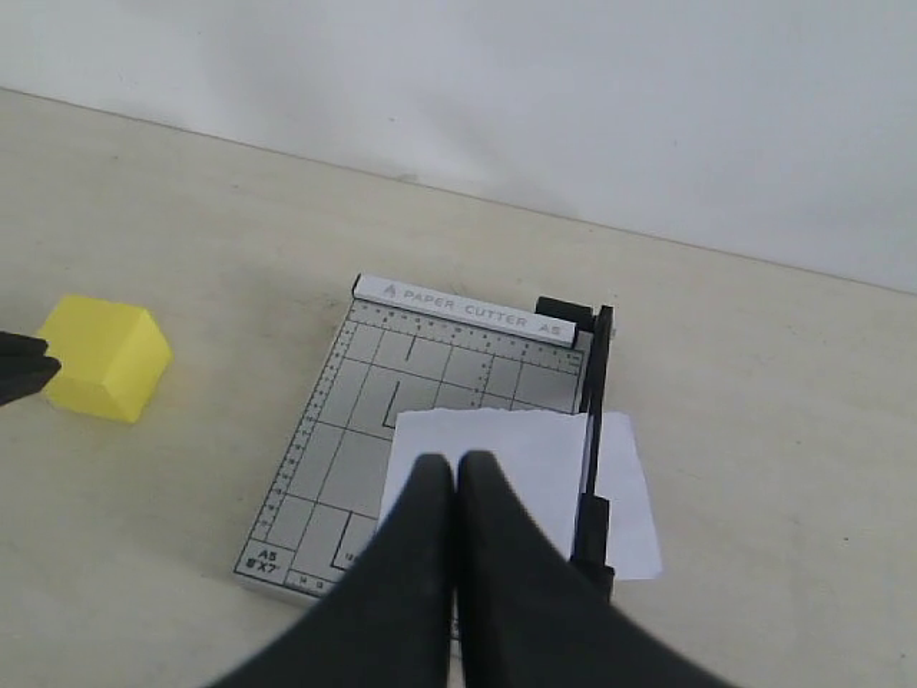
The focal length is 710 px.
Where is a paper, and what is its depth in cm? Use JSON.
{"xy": [536, 445], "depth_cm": 45.6}
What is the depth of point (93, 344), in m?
0.472
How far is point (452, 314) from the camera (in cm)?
50.6
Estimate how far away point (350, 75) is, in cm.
56.8
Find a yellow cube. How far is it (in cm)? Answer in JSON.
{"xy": [112, 351], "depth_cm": 47.0}
